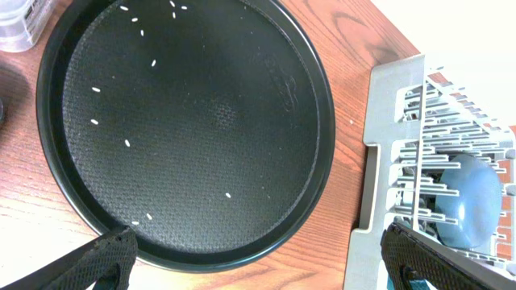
Query: How far must the jaws travel forward to reach the level of the textured round black tray @ column 187, row 119 in cm? Leave out the unit.
Result: 21.2
Query: What's the horizontal offset of the textured round black tray @ column 187, row 119 from the tool tip in this view in cm? Leave out the unit. Positive means right.
Result: -8.3
